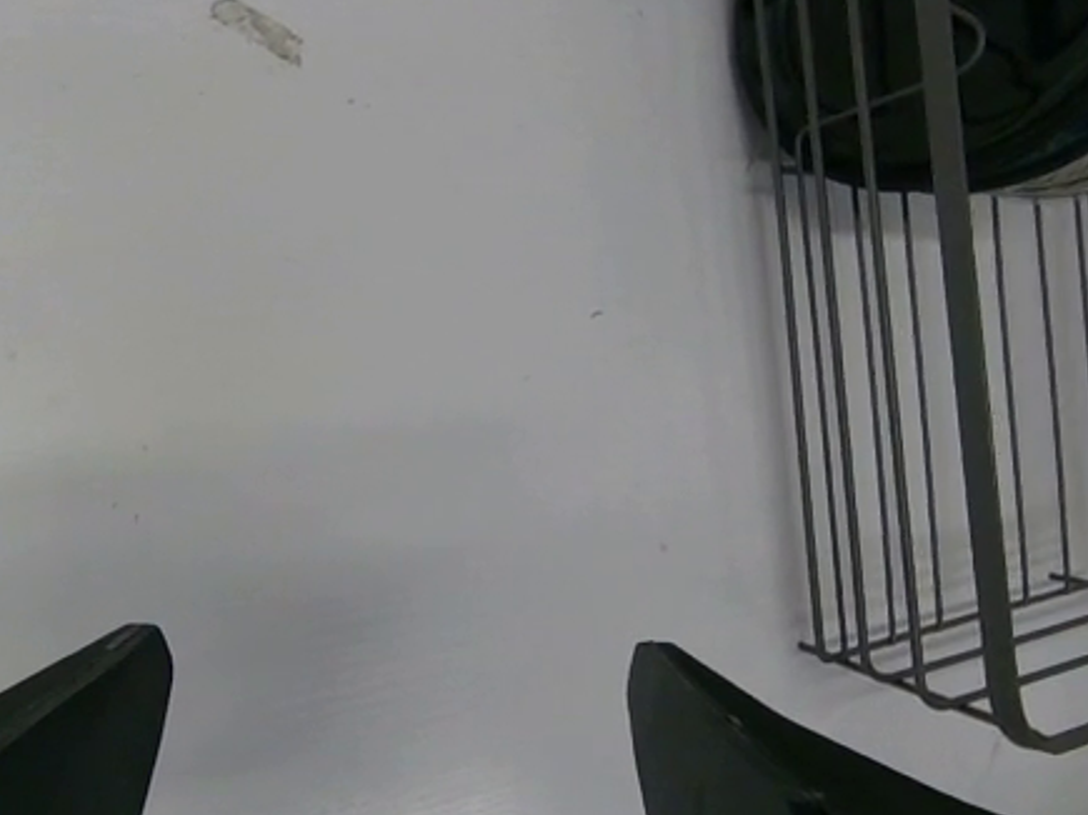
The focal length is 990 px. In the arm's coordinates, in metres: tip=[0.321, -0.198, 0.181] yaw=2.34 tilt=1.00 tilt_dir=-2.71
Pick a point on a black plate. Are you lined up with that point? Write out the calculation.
Black plate: at (1034, 61)
Where the gripper would land if lowered straight down: (166, 613)
Error right in the image ≈ 0.260 m
Error up in the image ≈ 0.184 m
Image right, in the arm's axes = (cos(yaw), sin(yaw)) = (cos(2.34), sin(2.34)) = (-0.696, 0.718)
Image up, in the arm's axes = (-sin(yaw), cos(yaw)) = (-0.718, -0.696)
Move = error right · image right + error up · image up = 0.260 · (-0.696, 0.718) + 0.184 · (-0.718, -0.696) = (-0.313, 0.059) m
Target = tip + move = (0.321, -0.198) + (-0.313, 0.059) = (0.008, -0.139) m
Distance to move = √((-0.313)² + 0.059²) = 0.319 m
Lined up (within 0.02 m)? 0.319 ≥ 0.02, so no
